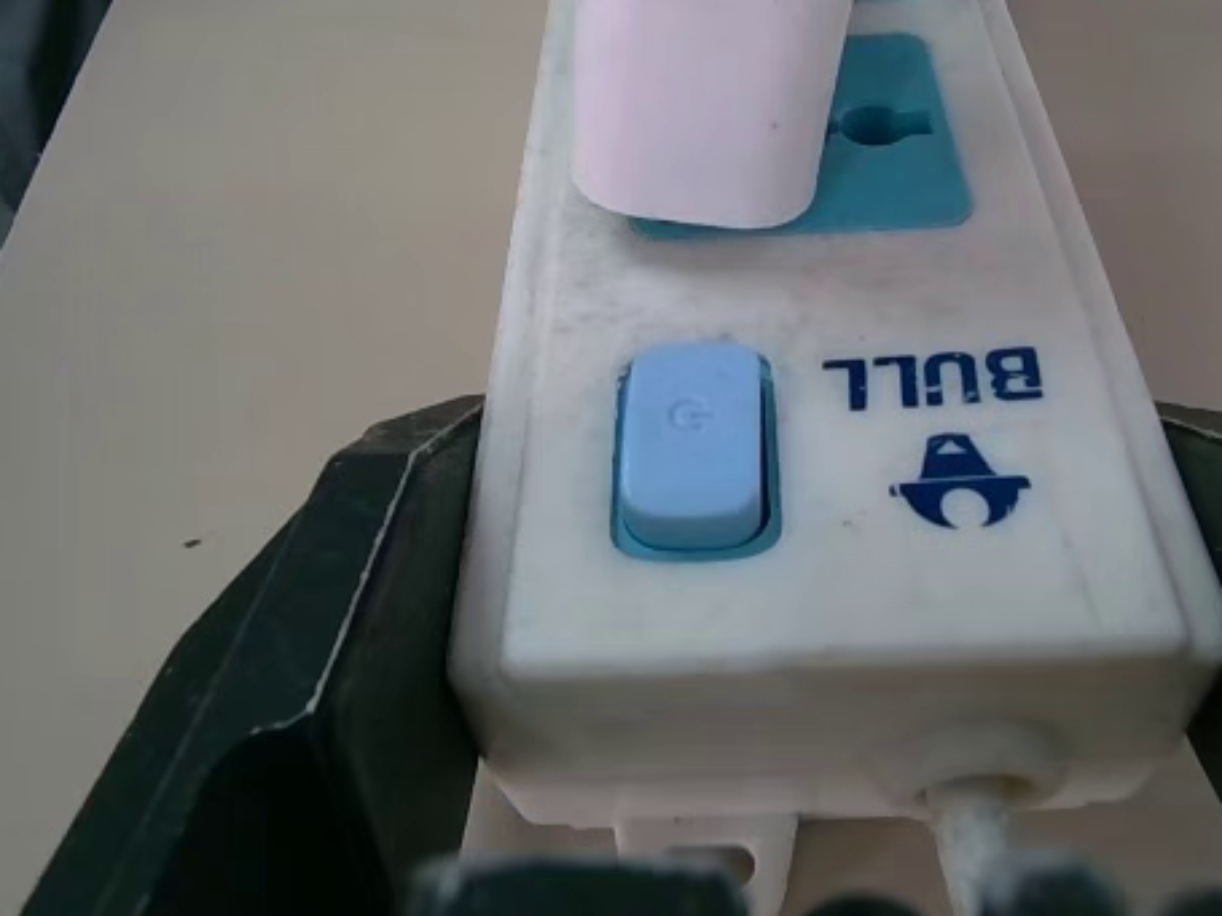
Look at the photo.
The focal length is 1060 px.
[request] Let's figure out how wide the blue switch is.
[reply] 0.5 in wide.
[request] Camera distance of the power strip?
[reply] That's 3.1 in.
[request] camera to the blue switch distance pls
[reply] Roughly 3.1 in.
